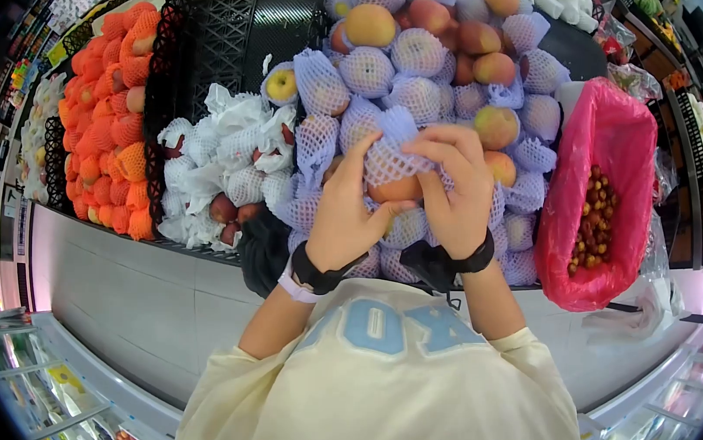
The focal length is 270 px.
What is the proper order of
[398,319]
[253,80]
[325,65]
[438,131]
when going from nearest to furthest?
[438,131] < [398,319] < [325,65] < [253,80]

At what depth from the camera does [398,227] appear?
401mm

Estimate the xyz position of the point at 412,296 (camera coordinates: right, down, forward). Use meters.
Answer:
(0.080, 0.102, 0.338)

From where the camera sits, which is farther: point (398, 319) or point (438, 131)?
point (398, 319)

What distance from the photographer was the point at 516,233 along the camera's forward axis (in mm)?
413

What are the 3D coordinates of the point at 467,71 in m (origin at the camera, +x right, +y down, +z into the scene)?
(0.209, -0.266, 0.394)

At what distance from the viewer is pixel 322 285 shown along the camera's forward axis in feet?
0.915

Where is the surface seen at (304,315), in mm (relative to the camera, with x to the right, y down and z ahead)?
(-57, 115, 305)

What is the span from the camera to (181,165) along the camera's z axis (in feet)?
1.580

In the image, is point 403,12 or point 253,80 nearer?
point 403,12

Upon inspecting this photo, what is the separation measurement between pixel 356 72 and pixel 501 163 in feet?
0.885

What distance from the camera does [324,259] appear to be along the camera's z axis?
0.867 ft

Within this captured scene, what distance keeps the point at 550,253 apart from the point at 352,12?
19.99 inches

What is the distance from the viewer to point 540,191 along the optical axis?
13.18 inches

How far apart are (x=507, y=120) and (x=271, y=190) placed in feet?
1.400

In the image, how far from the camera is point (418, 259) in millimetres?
266

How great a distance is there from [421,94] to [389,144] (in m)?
0.168

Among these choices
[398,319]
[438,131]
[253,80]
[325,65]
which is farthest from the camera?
[253,80]

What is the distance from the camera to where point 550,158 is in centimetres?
33.3

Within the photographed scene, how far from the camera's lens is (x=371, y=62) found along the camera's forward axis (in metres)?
0.339

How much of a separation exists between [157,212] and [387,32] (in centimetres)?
60.2

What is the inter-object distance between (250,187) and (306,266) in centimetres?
28.6
